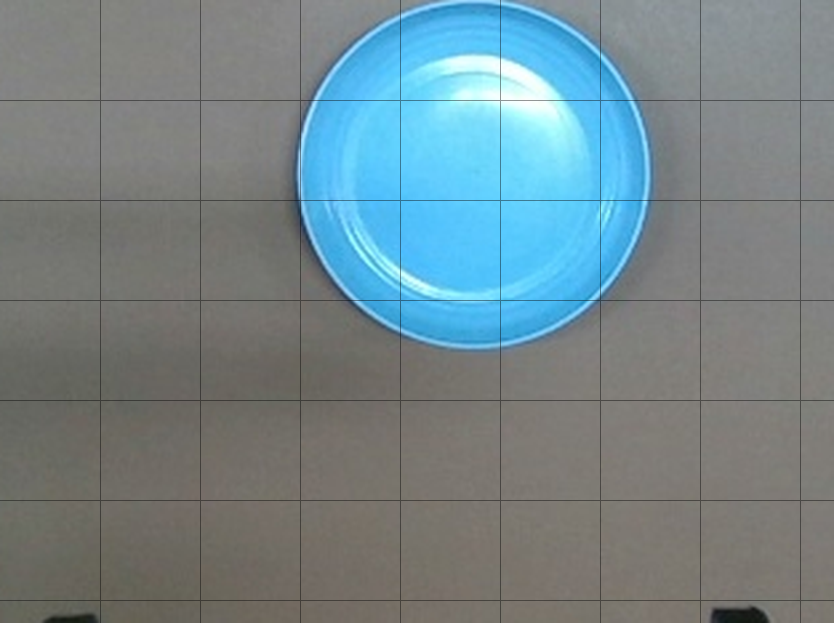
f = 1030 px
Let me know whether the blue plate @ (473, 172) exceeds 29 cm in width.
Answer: No
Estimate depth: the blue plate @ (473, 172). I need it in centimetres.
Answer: 59.8
